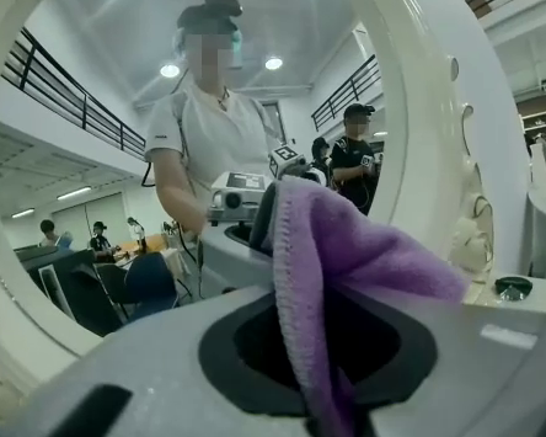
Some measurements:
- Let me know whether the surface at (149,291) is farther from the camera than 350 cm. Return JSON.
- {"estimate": false}
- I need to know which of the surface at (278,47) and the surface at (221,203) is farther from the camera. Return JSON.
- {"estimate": "surface at (278,47)"}
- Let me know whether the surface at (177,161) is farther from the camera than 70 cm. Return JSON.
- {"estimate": false}
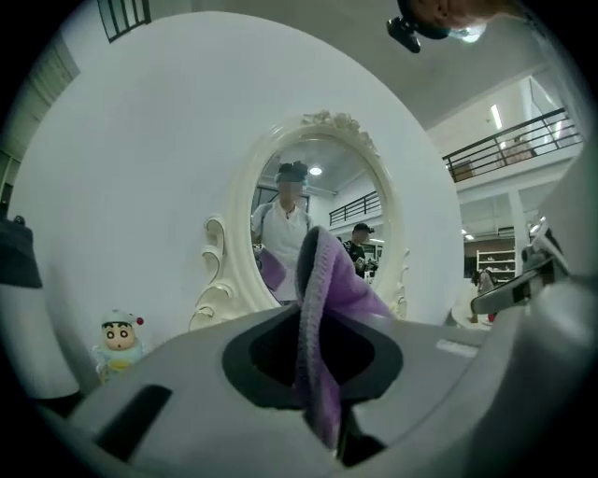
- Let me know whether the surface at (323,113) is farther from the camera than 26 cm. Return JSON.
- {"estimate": true}
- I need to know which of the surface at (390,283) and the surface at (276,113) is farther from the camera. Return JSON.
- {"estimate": "surface at (390,283)"}
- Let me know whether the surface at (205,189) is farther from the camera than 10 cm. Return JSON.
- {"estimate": true}
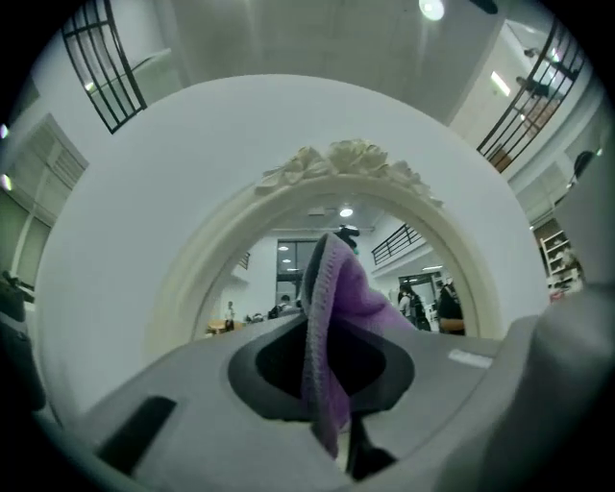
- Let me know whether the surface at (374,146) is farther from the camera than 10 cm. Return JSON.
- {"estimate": true}
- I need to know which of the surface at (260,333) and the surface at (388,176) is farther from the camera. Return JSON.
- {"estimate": "surface at (388,176)"}
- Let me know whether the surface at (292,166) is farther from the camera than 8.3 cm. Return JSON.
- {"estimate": true}
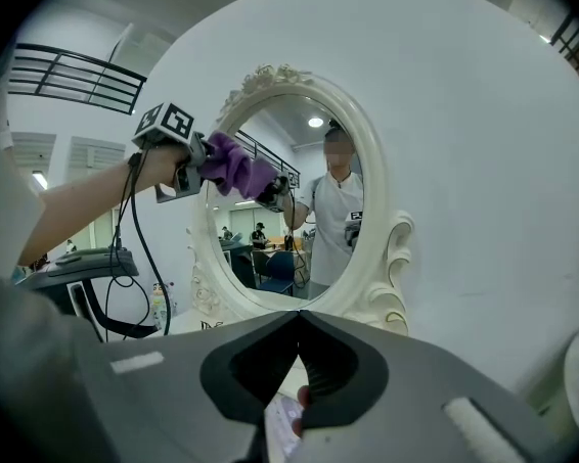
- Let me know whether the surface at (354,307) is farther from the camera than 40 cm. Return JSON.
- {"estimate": false}
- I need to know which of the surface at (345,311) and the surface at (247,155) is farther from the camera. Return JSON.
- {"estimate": "surface at (247,155)"}
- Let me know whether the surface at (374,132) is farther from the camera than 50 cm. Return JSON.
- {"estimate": false}
